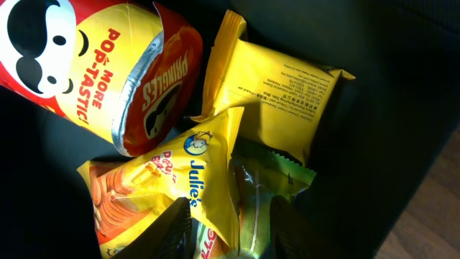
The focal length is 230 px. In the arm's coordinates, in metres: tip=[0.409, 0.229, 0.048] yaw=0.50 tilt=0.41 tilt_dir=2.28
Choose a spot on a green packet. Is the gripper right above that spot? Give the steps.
Green packet: pixel (270, 176)
Going straight down, the gripper lands at: (230, 200)
Error right in the image ~ 0.021 m
Error up in the image ~ 0.007 m
Image right, in the arm's axes = (cos(yaw), sin(yaw)) = (cos(0.50), sin(0.50)) = (0.878, 0.479)
Image up, in the arm's axes = (-sin(yaw), cos(yaw)) = (-0.479, 0.878)
Move = error right * image right + error up * image up = 0.021 * (0.878, 0.479) + 0.007 * (-0.479, 0.878) = (0.015, 0.016) m
Target = tip + move = (0.409, 0.229) + (0.015, 0.016) = (0.424, 0.245) m
Distance to move = sqrt(0.015**2 + 0.016**2) = 0.022 m
Lined up (within 0.02 m)? 0.022 >= 0.02, so no
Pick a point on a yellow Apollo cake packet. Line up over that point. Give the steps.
Yellow Apollo cake packet: pixel (259, 79)
Going straight down, the gripper lands at: (230, 200)
Error right in the image ~ 0.013 m
Error up in the image ~ 0.059 m
Image right, in the arm's axes = (cos(yaw), sin(yaw)) = (cos(0.50), sin(0.50)) = (0.878, 0.479)
Image up, in the arm's axes = (-sin(yaw), cos(yaw)) = (-0.479, 0.878)
Move = error right * image right + error up * image up = 0.013 * (0.878, 0.479) + 0.059 * (-0.479, 0.878) = (-0.017, 0.058) m
Target = tip + move = (0.409, 0.229) + (-0.017, 0.058) = (0.392, 0.287) m
Distance to move = sqrt((-0.017)**2 + 0.058**2) = 0.060 m
Lined up before moving (within 0.02 m)? 0.060 >= 0.02, so no
